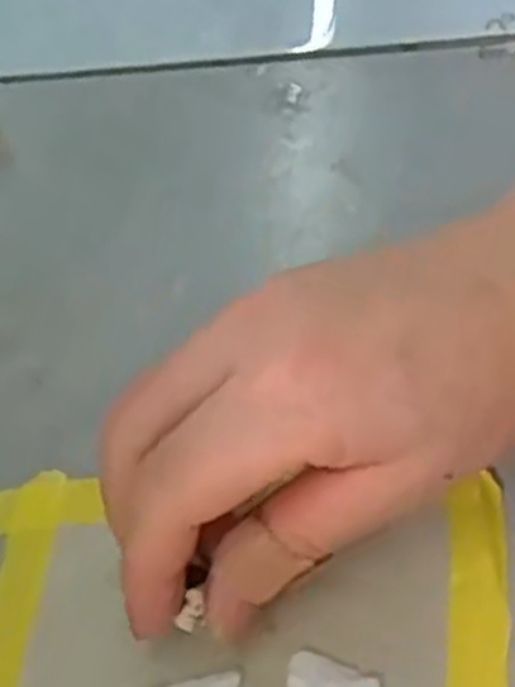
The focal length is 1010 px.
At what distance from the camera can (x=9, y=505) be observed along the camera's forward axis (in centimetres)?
29.8

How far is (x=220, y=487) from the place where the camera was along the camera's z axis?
22.5 cm

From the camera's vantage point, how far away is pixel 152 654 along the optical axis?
0.259 metres

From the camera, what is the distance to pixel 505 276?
227 mm

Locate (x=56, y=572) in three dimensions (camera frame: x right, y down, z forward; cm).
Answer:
(-5.5, 6.3, 27.8)

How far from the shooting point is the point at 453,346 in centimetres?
22.0

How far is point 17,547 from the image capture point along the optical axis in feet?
0.940

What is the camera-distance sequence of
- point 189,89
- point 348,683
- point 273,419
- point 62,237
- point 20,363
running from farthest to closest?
point 189,89 > point 62,237 > point 20,363 > point 348,683 > point 273,419

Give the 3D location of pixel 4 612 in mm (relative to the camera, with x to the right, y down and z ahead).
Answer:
(-68, 73, 273)

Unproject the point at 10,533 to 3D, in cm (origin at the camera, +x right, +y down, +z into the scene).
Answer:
(-7.1, 5.5, 29.1)

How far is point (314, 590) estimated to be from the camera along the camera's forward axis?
264 millimetres

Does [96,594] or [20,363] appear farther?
[20,363]

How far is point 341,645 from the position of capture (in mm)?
253

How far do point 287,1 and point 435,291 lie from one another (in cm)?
30.1

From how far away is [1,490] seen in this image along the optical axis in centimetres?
30.3

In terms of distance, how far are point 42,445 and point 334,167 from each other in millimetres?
140

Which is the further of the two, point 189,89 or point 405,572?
point 189,89

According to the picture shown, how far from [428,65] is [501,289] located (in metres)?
0.191

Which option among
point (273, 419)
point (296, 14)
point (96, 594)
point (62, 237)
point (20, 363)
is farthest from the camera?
point (296, 14)

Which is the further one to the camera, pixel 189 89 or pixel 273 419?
pixel 189 89

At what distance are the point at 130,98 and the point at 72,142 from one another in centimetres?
3.1

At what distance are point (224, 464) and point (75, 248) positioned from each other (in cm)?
16.1

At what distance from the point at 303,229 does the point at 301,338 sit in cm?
13.3
